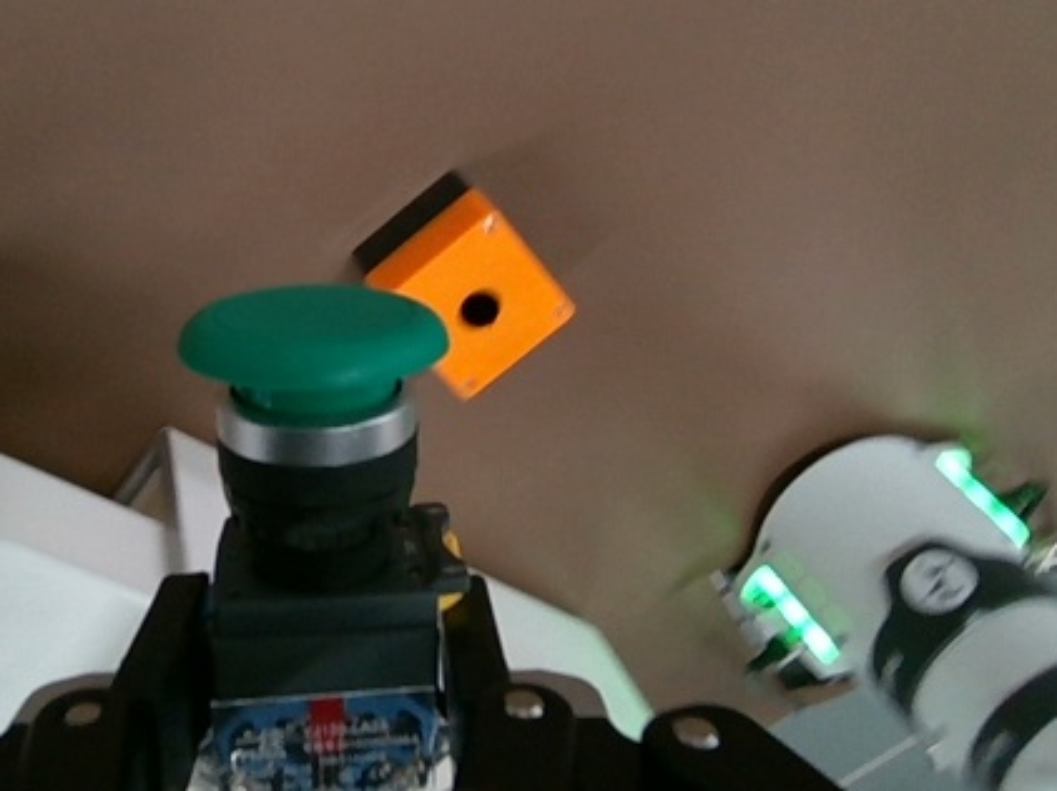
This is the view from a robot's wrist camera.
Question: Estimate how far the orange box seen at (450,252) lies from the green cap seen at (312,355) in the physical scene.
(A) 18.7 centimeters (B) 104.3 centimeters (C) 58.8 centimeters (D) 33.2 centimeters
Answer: D

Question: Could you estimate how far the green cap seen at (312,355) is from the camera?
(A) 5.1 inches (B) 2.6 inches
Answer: A

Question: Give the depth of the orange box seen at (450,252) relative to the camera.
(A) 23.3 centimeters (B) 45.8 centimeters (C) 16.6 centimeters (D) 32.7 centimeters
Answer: B

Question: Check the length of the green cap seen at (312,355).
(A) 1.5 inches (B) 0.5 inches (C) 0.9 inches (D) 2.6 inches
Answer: A

